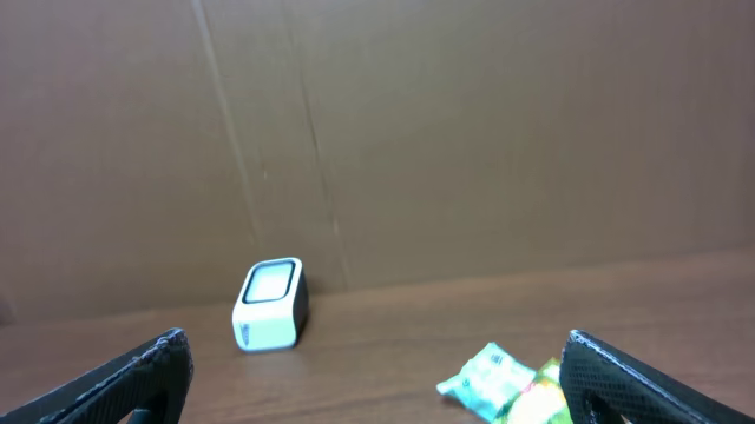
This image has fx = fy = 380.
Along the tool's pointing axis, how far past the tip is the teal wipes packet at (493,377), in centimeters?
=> Roughly 20.2 centimeters.
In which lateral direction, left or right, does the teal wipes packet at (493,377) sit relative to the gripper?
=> Right.
